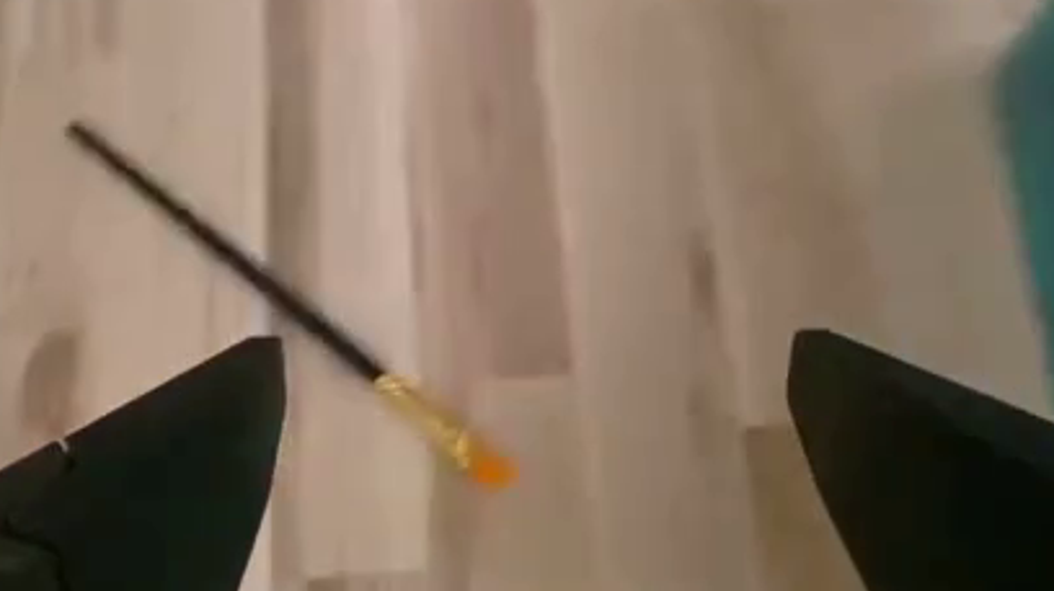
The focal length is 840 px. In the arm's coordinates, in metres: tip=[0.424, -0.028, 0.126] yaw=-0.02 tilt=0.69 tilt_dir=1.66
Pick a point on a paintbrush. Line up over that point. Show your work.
Paintbrush: at (476, 460)
Where the gripper would land: (553, 438)
Gap right in the picture ≈ -0.022 m
Gap up in the picture ≈ -0.006 m
Picture right, in the arm's axes = (cos(yaw), sin(yaw)) = (cos(-0.02), sin(-0.02)) = (1.000, -0.020)
Picture up, in the arm's axes = (-sin(yaw), cos(yaw)) = (0.020, 1.000)
Move = gap right * picture right + gap up * picture up = -0.022 * (1.000, -0.020) + (-0.006) * (0.020, 1.000) = (-0.022, -0.006) m
Goal = tip + move = (0.424, -0.028) + (-0.022, -0.006) = (0.402, -0.034) m
Distance to move = sqrt((-0.022)^2 + (-0.006)^2) = 0.023 m
Lined up already (within 0.02 m)? 0.023 >= 0.02, so no
